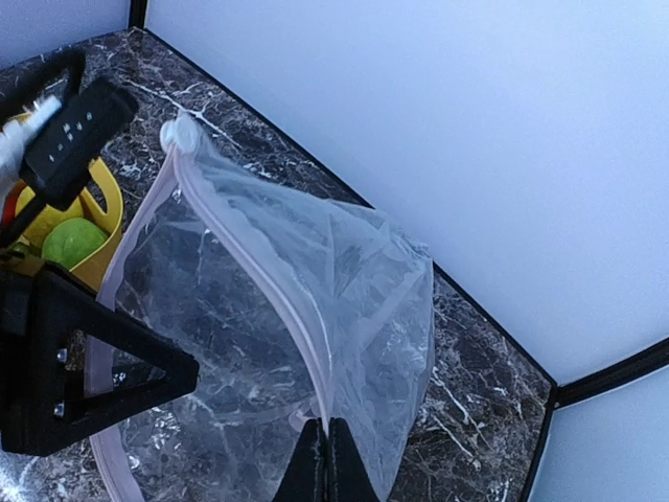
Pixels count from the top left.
Prompt: Could you estimate how far the point at column 338, row 476 is from the camera? A rough figure will do. Tell me briefly.
Response: The depth is 7 cm.

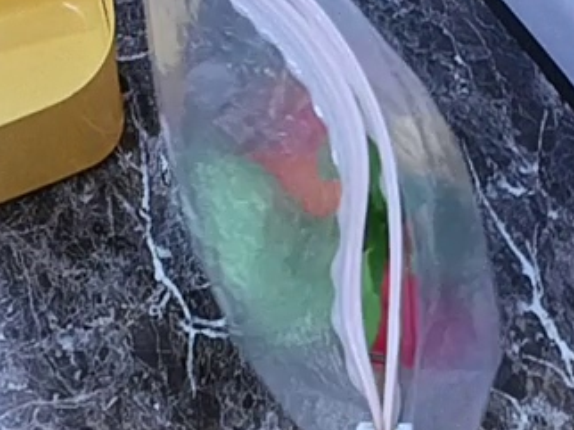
Prompt: Could you estimate how far the point at column 9, row 79 is from the camera? A rough figure will do. Tell me briefly.
Response: The depth is 48 cm.

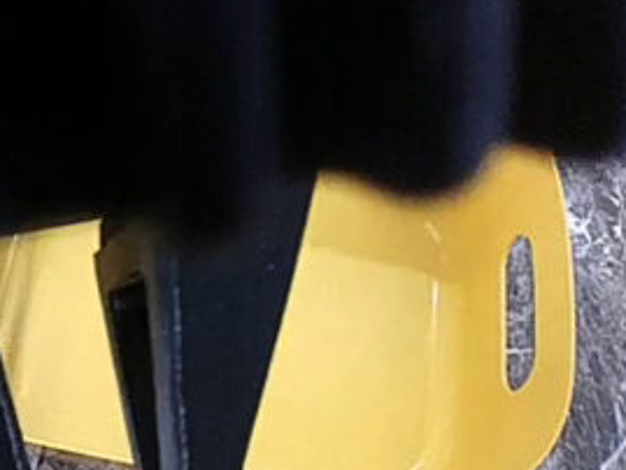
Prompt: Could you estimate how far the point at column 427, row 243 is from the camera? A rough figure will do. Tell me briefly.
Response: The depth is 48 cm.

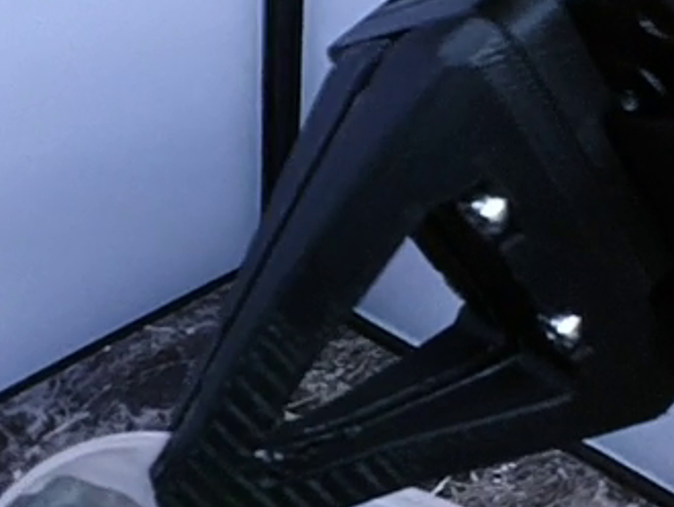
Prompt: Could you estimate how far the point at column 619, row 33 is from the camera? A rough figure will do. Tell me briefly.
Response: The depth is 8 cm.

